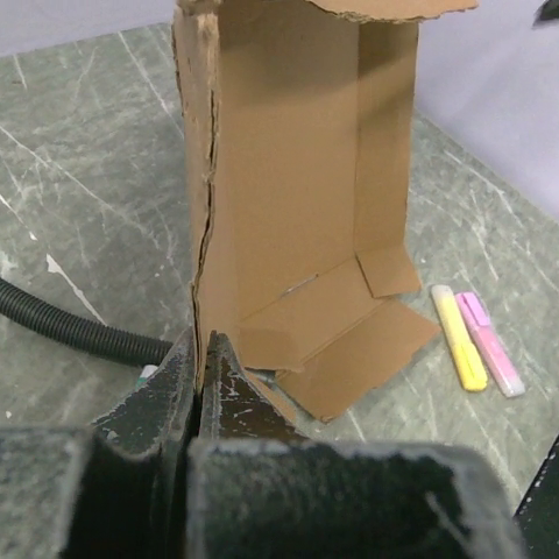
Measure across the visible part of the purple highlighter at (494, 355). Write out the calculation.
True size ≈ 11.6 cm
Endpoints: (462, 293), (515, 397)
Size in the image = √((515 - 462)² + (397 - 293)²) = 117 px
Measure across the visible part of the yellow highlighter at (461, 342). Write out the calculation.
True size ≈ 11.7 cm
Endpoints: (442, 285), (478, 390)
Size in the image = √((478 - 442)² + (390 - 285)²) = 111 px
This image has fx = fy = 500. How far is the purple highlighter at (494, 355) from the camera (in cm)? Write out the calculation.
Depth = focal length · true size / size in the image = 500 · 11.6 / 117 = 49.6 cm
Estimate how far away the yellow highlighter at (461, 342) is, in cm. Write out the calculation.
Depth = focal length · true size / size in the image = 500 · 11.7 / 111 = 52.7 cm
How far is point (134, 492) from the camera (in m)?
0.045
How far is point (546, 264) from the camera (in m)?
0.638
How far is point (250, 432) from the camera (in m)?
0.079
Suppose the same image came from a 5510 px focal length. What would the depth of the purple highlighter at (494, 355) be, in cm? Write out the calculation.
Depth = focal length · true size / size in the image = 5510 · 11.6 / 117 = 546.3 cm
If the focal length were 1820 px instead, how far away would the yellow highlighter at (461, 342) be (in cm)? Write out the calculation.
Depth = focal length · true size / size in the image = 1820 · 11.7 / 111 = 191.8 cm
